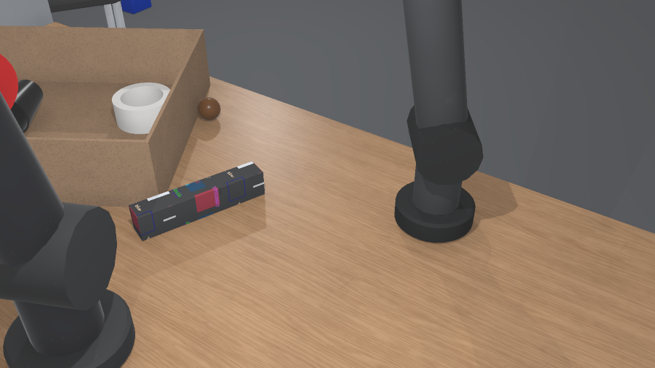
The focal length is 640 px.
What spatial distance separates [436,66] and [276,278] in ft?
1.140

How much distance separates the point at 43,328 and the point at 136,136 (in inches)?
20.38

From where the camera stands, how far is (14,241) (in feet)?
1.975

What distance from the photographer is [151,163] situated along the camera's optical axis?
3.089 ft

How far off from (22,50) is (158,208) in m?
0.592

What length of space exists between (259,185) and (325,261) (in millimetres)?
183

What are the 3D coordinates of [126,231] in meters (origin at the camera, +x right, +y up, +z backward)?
(-0.296, -0.070, -0.945)

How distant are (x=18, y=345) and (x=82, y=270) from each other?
15.9 centimetres

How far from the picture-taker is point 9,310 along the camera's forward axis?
822 mm

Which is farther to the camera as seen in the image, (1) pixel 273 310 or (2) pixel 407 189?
(2) pixel 407 189

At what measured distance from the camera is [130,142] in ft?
3.019

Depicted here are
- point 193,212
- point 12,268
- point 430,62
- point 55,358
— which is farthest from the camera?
point 193,212

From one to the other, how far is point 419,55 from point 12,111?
0.800 m

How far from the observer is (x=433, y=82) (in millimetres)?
797

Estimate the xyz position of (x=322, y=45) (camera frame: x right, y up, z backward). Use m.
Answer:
(-0.025, 0.626, -2.910)

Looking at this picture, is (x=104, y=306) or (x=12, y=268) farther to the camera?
(x=104, y=306)

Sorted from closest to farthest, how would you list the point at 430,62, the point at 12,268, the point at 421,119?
the point at 12,268 < the point at 430,62 < the point at 421,119

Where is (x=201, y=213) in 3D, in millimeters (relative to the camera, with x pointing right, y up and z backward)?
(-189, -44, -964)

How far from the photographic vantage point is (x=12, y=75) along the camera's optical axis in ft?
3.653

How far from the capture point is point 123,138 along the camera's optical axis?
1.144m

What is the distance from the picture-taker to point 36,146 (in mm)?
932

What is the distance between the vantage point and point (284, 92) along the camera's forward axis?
8.392 ft
